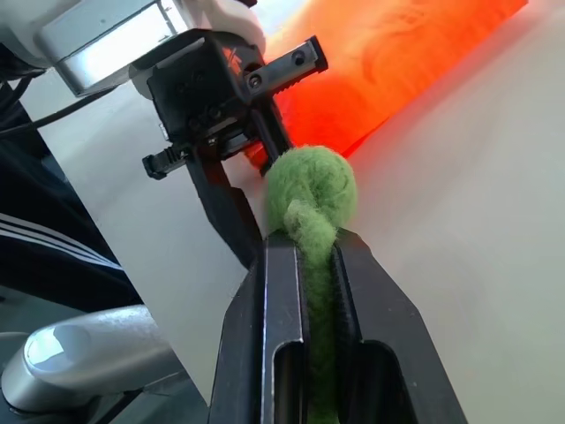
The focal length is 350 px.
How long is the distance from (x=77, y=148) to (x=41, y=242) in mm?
550

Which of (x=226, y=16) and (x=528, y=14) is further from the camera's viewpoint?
(x=528, y=14)

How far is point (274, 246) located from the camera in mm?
77

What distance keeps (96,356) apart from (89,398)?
1.50 inches

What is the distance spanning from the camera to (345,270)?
0.229 ft

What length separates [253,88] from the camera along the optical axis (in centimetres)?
13.9

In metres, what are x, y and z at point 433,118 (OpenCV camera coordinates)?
(0.081, -0.049, 0.185)

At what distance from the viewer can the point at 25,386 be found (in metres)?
0.312

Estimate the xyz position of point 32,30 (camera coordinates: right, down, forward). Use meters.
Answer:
(-0.063, -0.046, 0.088)

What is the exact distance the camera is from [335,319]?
0.233 ft

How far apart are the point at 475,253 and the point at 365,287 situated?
10.3cm

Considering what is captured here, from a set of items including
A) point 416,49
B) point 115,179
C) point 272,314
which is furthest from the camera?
point 115,179

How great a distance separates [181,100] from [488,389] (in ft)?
0.511

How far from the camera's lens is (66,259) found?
2.517 ft

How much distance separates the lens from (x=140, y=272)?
20.8 centimetres

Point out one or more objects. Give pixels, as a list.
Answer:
- green ring [312,190]

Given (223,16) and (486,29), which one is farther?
(486,29)

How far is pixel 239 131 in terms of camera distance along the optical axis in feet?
0.535
